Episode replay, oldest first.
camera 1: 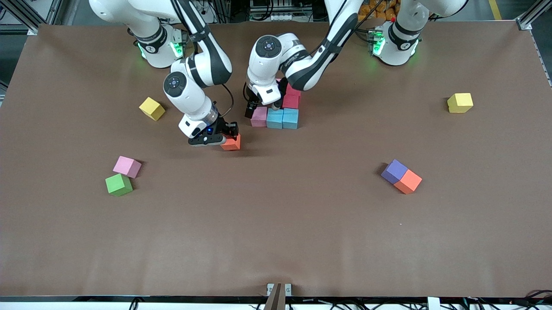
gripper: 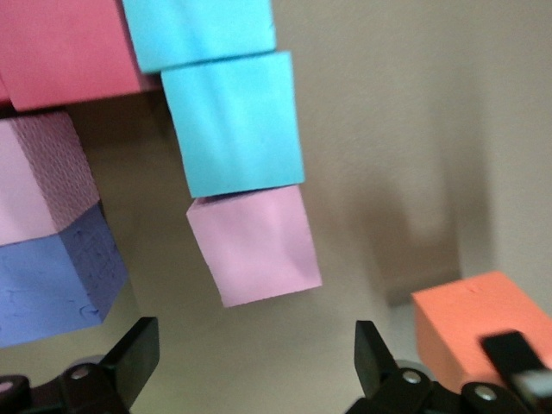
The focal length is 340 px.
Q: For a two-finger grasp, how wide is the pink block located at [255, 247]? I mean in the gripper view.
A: 6 cm
